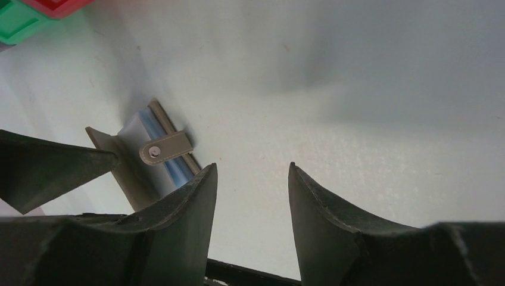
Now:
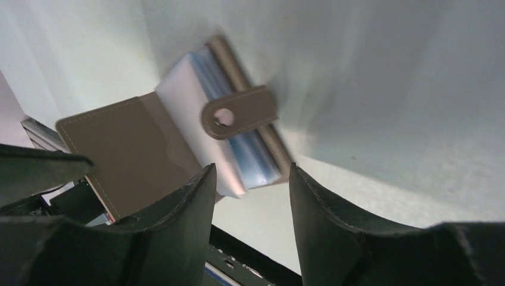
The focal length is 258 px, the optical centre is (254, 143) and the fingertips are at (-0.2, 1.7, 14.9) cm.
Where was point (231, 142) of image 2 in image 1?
[167, 165]
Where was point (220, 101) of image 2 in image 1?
[151, 142]
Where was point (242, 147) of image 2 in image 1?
[174, 168]
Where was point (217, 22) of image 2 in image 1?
[154, 94]
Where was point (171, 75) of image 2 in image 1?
[127, 126]
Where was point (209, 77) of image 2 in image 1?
[150, 126]
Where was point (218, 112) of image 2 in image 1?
[151, 148]
